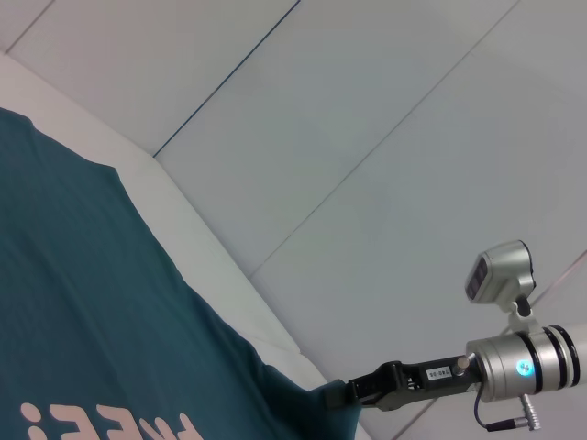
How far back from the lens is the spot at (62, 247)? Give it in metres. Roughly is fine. Around 0.52 m.
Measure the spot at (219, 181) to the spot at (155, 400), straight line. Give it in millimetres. Around 744 mm.
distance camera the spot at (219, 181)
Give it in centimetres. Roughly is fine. Around 115 cm.
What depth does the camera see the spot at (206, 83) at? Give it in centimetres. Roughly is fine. Around 118 cm.
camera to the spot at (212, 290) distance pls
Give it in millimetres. Around 800 mm.
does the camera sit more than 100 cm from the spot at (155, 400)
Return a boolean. False
